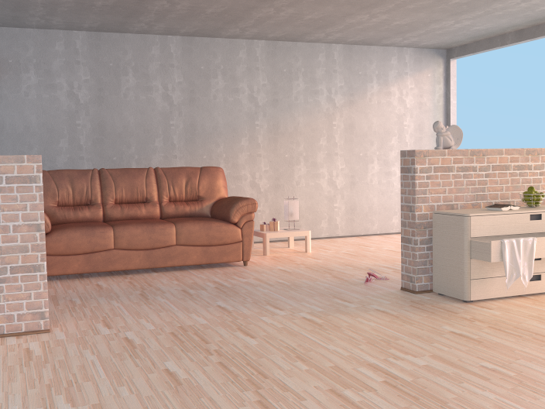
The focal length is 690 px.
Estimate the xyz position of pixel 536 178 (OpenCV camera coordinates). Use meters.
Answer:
(2.08, -0.20, 5.39)

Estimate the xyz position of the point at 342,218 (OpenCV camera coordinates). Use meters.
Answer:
(0.91, 0.18, 8.88)

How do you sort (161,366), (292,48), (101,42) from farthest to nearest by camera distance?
(292,48) → (101,42) → (161,366)

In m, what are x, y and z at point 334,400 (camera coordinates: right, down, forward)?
(0.25, 0.81, 2.82)

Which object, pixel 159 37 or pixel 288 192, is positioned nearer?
pixel 159 37

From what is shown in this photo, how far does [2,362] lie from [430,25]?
232 inches

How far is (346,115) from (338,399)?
20.8 ft

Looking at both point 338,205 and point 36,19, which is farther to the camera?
point 338,205

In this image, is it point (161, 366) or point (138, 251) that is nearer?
point (161, 366)

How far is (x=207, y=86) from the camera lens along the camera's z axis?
8.14m

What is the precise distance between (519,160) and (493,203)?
1.34 feet

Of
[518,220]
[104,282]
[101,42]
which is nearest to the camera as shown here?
[518,220]

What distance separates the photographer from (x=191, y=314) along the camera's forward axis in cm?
450

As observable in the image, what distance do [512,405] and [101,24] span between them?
19.6ft

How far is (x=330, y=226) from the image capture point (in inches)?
347

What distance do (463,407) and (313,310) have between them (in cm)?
192

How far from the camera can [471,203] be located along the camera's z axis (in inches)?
204

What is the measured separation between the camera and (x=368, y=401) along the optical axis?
2.80 metres

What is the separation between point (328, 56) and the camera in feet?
28.5

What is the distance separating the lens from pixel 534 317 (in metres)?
4.19

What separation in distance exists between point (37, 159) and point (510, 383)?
283 centimetres

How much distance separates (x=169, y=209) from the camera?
688 centimetres

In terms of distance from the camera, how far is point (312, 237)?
28.7 ft
